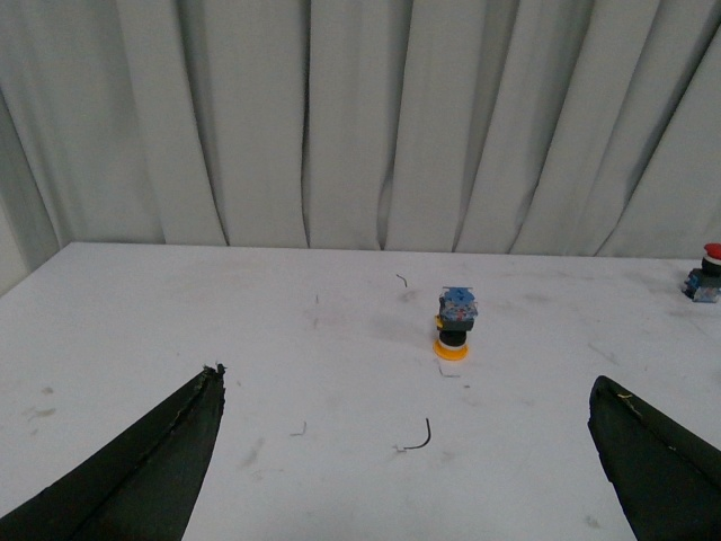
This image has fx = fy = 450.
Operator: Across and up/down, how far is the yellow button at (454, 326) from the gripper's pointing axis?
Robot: Right: 90 mm, down: 210 mm.
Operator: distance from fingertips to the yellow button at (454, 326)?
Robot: 381 mm.
